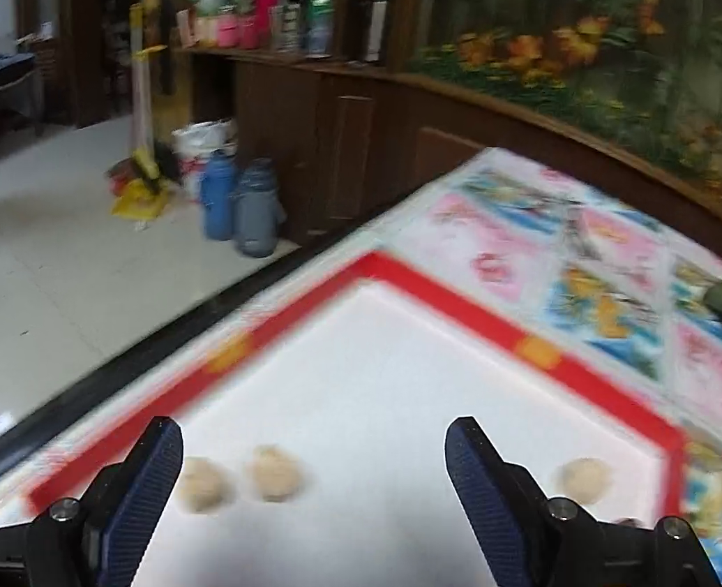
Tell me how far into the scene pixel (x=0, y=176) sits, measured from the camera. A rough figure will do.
I'd estimate 191 centimeters.
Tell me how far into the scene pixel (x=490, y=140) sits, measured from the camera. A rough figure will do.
I'd estimate 118 centimeters.
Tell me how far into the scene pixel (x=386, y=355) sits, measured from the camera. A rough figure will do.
I'd estimate 24 centimeters.
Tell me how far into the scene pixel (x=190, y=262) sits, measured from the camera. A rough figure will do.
I'd estimate 148 centimeters.
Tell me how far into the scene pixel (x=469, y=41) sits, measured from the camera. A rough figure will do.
I'd estimate 114 centimeters.
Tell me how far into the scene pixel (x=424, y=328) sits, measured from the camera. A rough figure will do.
I'd estimate 27 centimeters.
